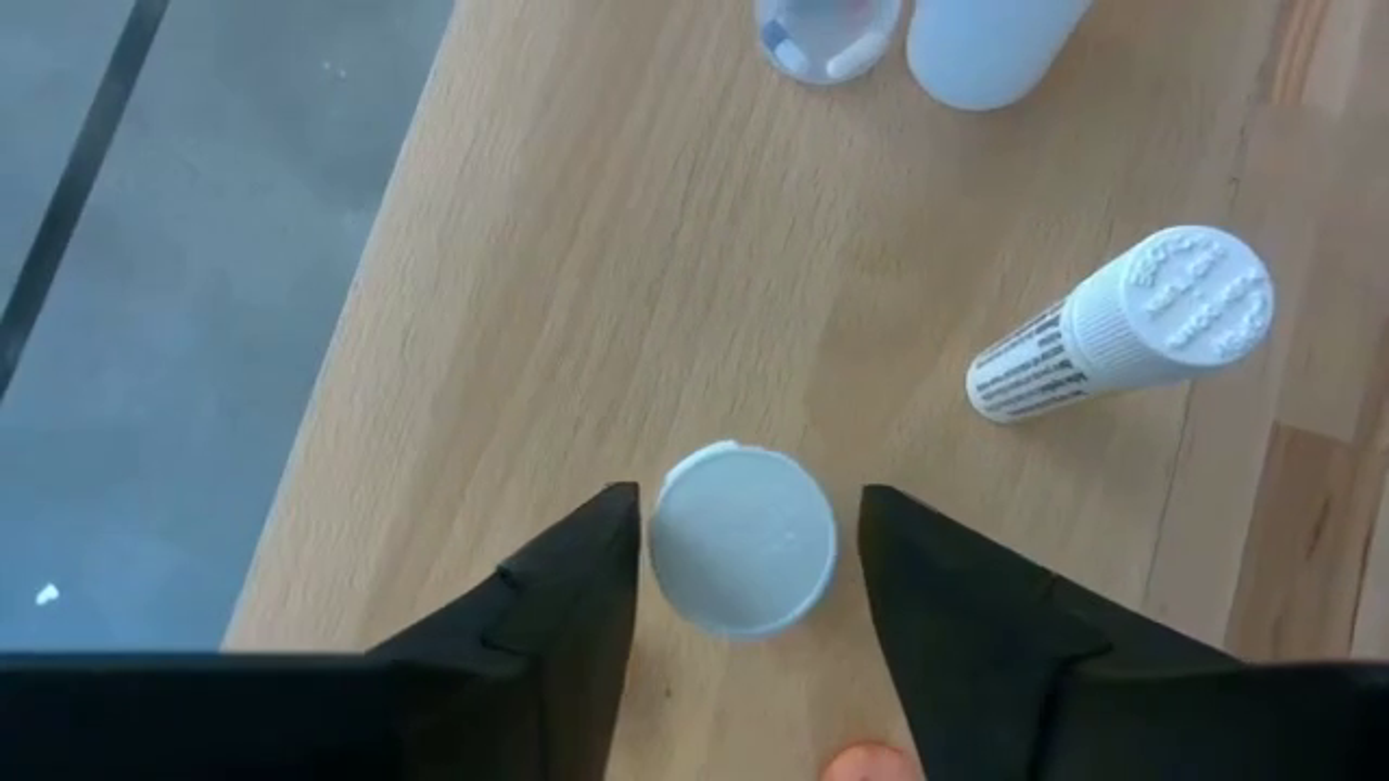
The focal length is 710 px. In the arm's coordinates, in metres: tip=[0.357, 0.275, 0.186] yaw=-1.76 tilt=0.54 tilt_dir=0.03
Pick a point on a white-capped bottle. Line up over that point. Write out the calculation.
White-capped bottle: pixel (741, 539)
Going straight down, the gripper lands at: (764, 519)
Gap right in the picture ≈ -0.003 m
Gap up in the picture ≈ -0.003 m
Picture right, in the arm's axes = (cos(yaw), sin(yaw)) = (cos(-1.76), sin(-1.76)) = (-0.188, -0.982)
Picture up, in the arm's axes = (-sin(yaw), cos(yaw)) = (0.982, -0.188)
Move = gap right × picture right + gap up × picture up = -0.003 × (-0.188, -0.982) + (-0.003) × (0.982, -0.188) = (-0.002, 0.004) m
Target = tip + move = (0.357, 0.275) + (-0.002, 0.004) = (0.355, 0.279) m
Distance to move = √((-0.002)² + 0.004²) = 0.004 m
Lined up already (within 0.02 m)? 0.004 < 0.02, so yes
